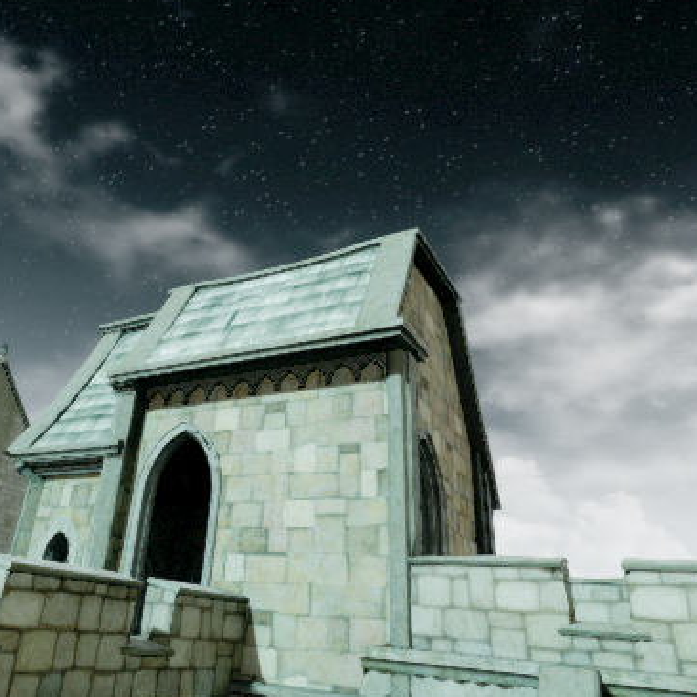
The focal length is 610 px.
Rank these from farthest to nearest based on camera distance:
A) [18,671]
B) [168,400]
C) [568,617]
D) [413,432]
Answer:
[168,400] → [413,432] → [568,617] → [18,671]

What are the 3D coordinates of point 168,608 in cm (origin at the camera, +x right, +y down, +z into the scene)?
(-268, 381, 894)

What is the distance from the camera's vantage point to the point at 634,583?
8641 mm

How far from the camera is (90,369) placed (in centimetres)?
1616

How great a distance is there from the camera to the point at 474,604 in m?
9.27

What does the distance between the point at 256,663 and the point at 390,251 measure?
796cm

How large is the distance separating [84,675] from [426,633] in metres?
4.75

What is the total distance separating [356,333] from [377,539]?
342cm

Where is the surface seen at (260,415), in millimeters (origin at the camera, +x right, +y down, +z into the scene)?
(-1793, 1313, 11990)

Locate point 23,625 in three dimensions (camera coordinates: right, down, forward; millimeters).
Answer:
(-3653, 3105, 6602)

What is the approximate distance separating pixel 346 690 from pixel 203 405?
5.82 meters

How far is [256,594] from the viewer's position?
34.8 ft

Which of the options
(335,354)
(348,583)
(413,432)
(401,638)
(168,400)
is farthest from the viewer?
(168,400)

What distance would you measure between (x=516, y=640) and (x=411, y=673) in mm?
1526

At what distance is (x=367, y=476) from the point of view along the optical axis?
1063cm

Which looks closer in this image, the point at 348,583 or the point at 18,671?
the point at 18,671

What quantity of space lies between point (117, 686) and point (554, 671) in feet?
17.9

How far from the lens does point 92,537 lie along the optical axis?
12063 mm

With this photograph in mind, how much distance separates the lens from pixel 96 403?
14723 millimetres

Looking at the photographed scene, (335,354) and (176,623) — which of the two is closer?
(176,623)

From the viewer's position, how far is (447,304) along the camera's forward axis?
50.9 feet

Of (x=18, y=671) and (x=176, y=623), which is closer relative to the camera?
(x=18, y=671)

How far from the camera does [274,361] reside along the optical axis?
11.9 metres
